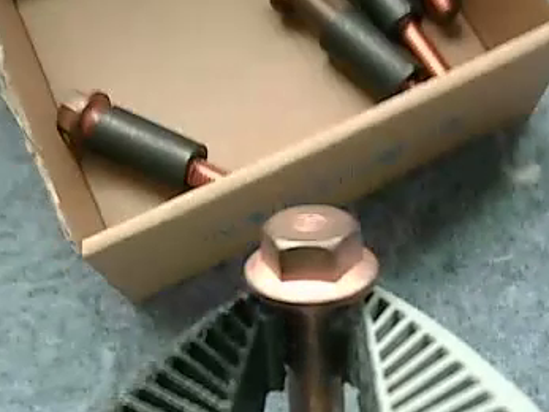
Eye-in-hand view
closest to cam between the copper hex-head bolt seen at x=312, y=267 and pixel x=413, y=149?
copper hex-head bolt seen at x=312, y=267
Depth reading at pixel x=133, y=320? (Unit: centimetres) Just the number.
22.9
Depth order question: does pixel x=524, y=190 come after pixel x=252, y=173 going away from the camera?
Yes.
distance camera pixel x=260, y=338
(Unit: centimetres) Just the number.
11.7
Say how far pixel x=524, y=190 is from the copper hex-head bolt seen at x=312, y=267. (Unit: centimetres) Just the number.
13.9
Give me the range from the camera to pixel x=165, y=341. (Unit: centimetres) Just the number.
22.6
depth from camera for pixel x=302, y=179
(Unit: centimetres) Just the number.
20.2
